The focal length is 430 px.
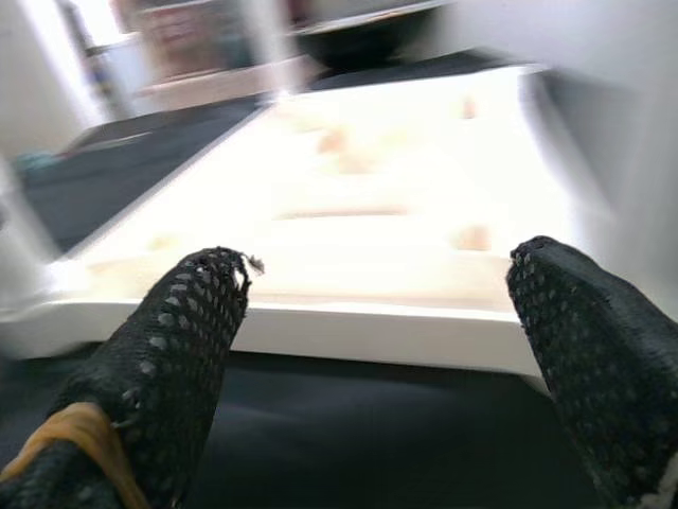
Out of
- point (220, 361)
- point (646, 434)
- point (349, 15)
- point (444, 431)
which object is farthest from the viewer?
point (349, 15)

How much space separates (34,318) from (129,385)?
28.1 cm

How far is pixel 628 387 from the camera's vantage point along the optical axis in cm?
6.1

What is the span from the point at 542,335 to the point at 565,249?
0.017 m

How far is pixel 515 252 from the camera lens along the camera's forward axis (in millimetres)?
97

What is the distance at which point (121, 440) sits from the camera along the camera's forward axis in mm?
57

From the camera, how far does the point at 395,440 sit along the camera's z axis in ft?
0.690

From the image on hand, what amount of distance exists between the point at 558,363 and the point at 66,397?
0.262 ft

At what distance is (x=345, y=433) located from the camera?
0.211m

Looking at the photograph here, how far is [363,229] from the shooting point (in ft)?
1.136

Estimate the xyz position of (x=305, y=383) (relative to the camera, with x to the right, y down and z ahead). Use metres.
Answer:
(-0.017, 0.071, 0.229)

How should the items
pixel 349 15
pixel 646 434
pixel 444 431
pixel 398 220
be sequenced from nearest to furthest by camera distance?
pixel 646 434 → pixel 444 431 → pixel 398 220 → pixel 349 15

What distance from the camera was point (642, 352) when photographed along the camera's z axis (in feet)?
0.195

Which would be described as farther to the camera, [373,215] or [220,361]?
[373,215]

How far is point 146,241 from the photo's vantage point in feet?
1.069

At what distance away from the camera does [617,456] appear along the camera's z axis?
6.4cm

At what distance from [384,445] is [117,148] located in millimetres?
826

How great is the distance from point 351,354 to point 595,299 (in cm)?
18.0

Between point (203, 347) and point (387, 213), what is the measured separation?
29.1cm

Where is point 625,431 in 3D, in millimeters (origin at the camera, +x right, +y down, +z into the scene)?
(42, 26, 62)

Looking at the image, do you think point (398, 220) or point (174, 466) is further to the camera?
point (398, 220)

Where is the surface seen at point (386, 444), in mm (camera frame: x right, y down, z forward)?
(23, 95, 210)

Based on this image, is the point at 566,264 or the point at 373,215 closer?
the point at 566,264
